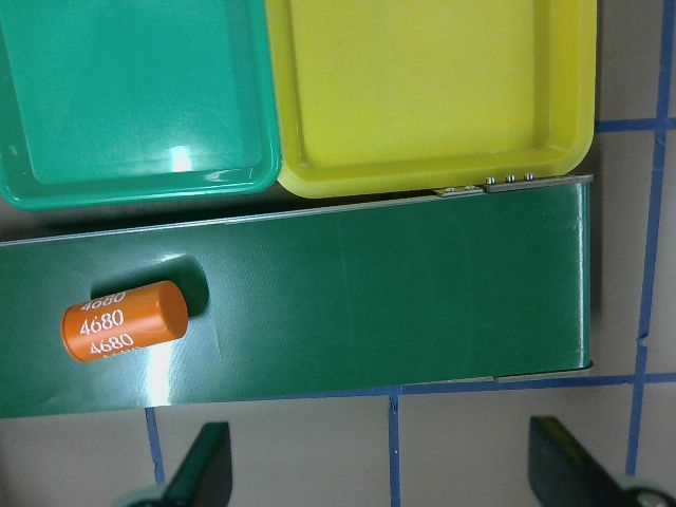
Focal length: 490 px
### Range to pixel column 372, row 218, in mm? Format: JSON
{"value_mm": 375}

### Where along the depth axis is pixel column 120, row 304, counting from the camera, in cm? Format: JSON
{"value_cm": 37.1}

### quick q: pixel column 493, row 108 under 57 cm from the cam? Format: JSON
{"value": true}

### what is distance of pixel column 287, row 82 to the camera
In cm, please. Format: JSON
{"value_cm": 40.7}

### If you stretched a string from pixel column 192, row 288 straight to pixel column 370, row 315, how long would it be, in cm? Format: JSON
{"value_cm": 14.4}

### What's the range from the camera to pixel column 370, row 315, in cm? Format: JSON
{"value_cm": 39.3}

